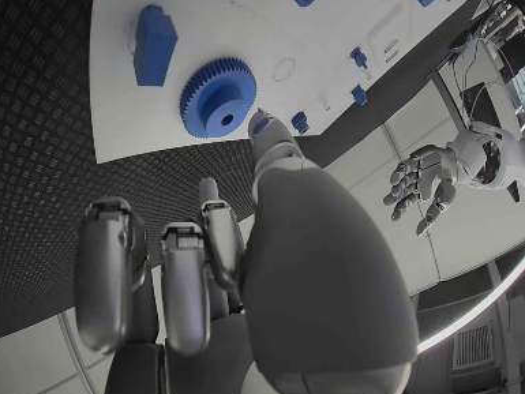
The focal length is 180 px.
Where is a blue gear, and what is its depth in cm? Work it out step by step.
Location: (216, 101)
Opposite edges: (186, 129), (247, 68)
Span in the image = √((247 - 186)² + (129 - 68)²) = 86 px
Physical span ≈ 5.7 cm
Depth = focal length × physical span / span in the image = 180 × 5.7 / 86 = 11.9 cm
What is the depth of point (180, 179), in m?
0.222
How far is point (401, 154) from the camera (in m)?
1.134
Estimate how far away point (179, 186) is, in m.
0.234
